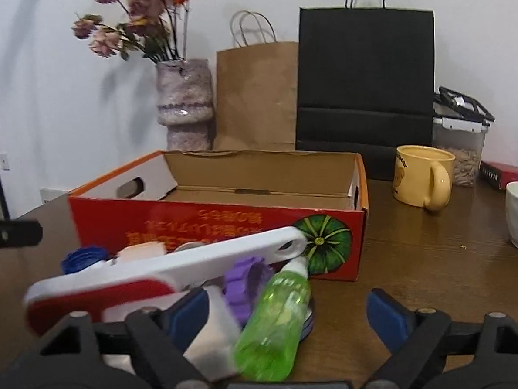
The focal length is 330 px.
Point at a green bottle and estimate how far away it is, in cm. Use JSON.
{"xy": [275, 325], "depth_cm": 17.2}
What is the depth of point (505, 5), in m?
0.46
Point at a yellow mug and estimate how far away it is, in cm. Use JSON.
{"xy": [423, 175], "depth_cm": 43.7}
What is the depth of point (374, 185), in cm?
55.8
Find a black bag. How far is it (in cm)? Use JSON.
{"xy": [364, 85], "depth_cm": 53.8}
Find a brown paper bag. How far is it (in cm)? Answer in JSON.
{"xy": [258, 94], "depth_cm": 64.5}
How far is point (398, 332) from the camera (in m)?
0.10
